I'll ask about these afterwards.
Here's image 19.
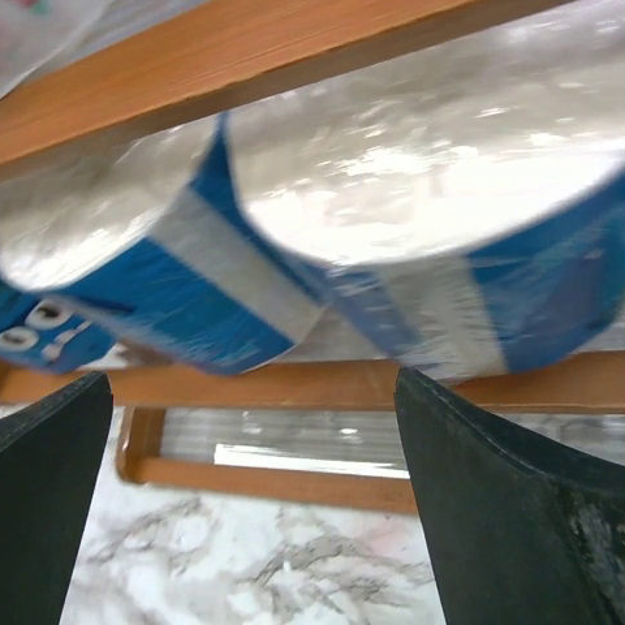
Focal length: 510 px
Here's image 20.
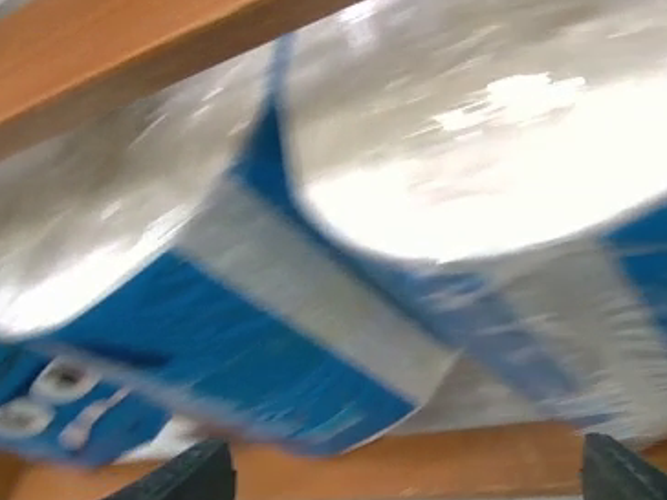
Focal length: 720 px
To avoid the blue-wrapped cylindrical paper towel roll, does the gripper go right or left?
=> Left.
